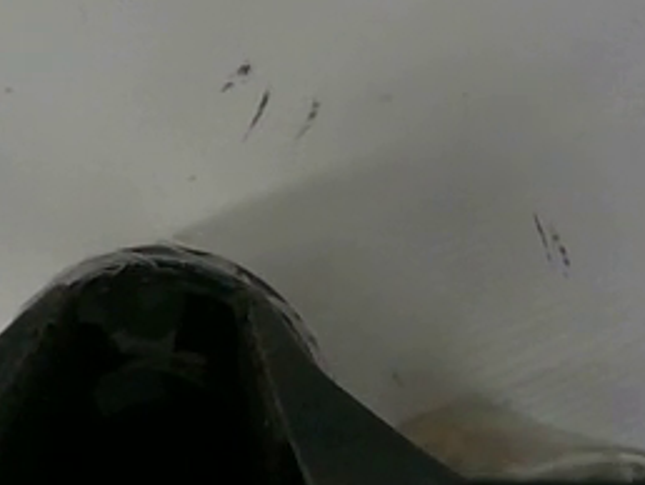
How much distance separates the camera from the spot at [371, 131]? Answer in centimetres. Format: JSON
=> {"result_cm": 27.4}
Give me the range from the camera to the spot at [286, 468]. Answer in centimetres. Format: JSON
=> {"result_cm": 8.7}
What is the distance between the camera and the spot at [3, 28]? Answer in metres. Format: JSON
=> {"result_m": 0.258}
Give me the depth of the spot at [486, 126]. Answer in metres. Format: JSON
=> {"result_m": 0.280}
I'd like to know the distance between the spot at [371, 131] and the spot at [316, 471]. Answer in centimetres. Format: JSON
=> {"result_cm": 19.9}
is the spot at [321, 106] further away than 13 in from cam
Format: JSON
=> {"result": false}
